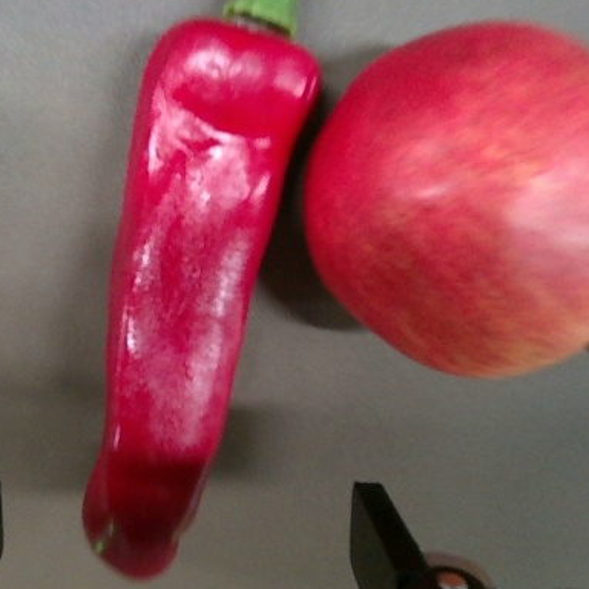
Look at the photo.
A pointer held at the chili near x=186, y=269 should indicate the apple. Which way in the image does it aim horizontally, right or left?
Answer:
Right
A vertical line sweeps across the photo from left to right. Which does it reach last, the chili near x=186, y=269 or the apple?
Answer:
The apple
